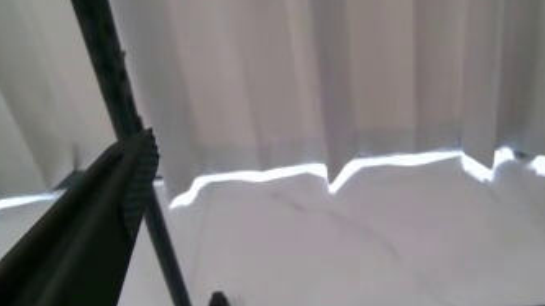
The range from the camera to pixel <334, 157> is 4 ft.
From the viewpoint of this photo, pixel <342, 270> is 4 ft away.
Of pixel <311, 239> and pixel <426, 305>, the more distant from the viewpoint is pixel <311, 239>.
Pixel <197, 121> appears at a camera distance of 4 ft.
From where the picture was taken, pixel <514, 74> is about 4 ft away.
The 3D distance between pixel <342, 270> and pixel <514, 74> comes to 2 ft.
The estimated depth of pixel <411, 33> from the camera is 4 ft.
